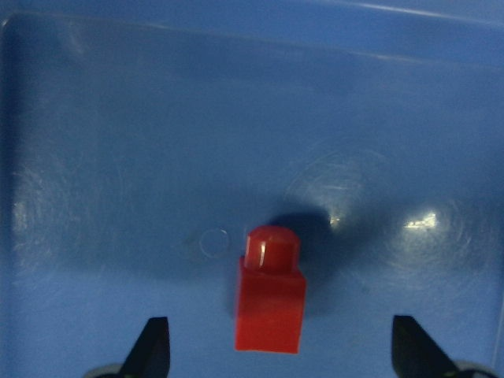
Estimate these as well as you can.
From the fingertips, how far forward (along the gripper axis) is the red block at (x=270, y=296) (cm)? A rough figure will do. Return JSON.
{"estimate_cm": 1}
